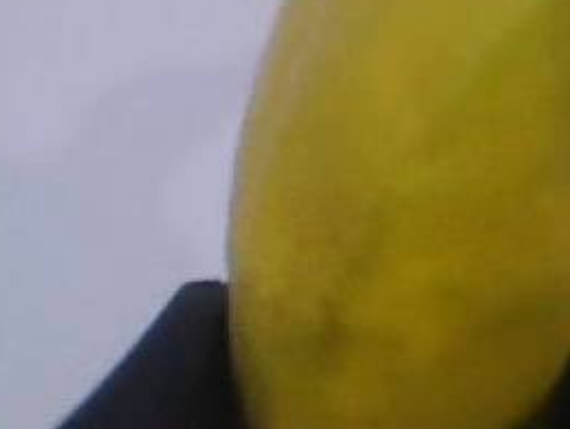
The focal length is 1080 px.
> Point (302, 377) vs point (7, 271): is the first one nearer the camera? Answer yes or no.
Yes.
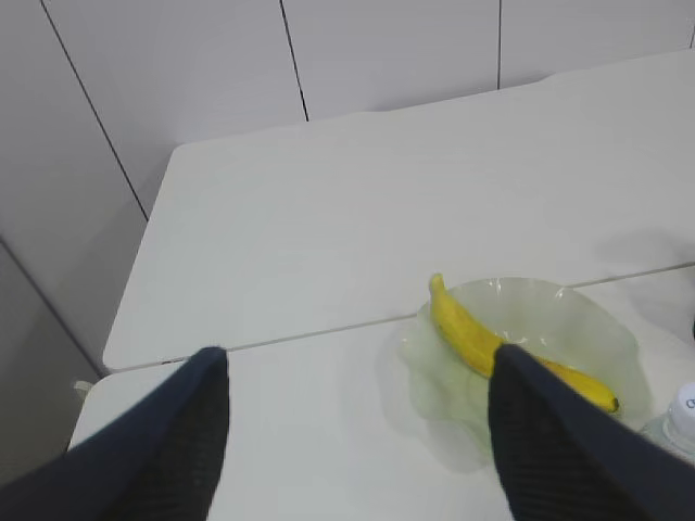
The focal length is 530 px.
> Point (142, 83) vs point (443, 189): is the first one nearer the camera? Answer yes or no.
No.
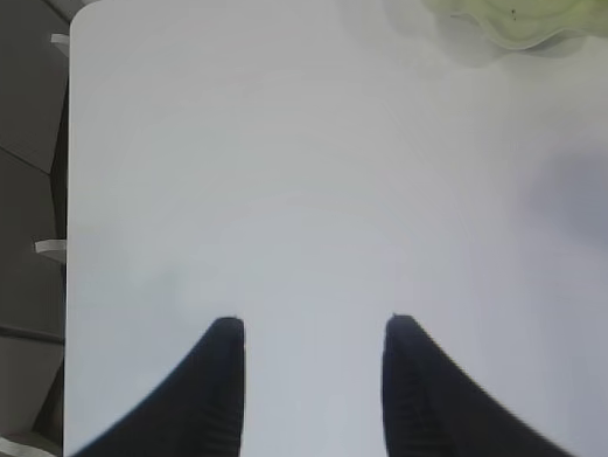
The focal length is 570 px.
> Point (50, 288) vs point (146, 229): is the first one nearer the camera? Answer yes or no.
No.
